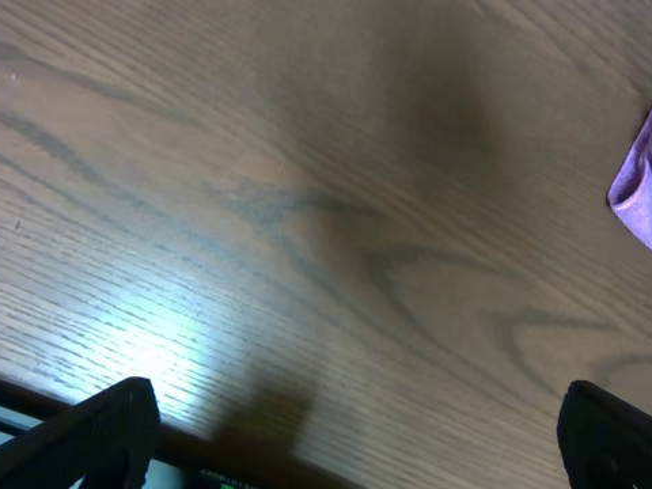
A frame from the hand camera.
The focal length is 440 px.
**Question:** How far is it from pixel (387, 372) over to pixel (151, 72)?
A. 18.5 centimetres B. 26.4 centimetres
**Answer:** B

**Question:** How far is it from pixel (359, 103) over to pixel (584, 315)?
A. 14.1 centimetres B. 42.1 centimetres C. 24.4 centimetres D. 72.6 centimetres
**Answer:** C

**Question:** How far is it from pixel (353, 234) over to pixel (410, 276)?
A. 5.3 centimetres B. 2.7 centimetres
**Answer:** A

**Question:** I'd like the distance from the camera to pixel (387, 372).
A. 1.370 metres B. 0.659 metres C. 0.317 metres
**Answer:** C

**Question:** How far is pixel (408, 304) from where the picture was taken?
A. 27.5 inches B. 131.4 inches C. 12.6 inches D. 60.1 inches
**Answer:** C

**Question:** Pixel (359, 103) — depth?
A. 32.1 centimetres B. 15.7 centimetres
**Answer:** A

